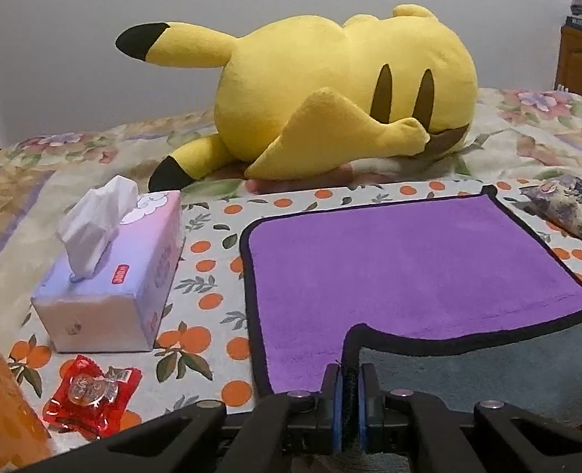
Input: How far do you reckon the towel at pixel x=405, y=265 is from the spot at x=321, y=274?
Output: ~0.074 meters
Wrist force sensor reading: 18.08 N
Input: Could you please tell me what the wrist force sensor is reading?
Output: The wrist force sensor is reading 18.08 N.
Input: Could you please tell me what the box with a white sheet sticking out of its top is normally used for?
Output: Dispensing tissues
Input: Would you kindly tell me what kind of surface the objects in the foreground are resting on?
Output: They are on a white cloth printed with orange fruits and green leaves.
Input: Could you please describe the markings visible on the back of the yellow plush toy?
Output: Dark brown stripes
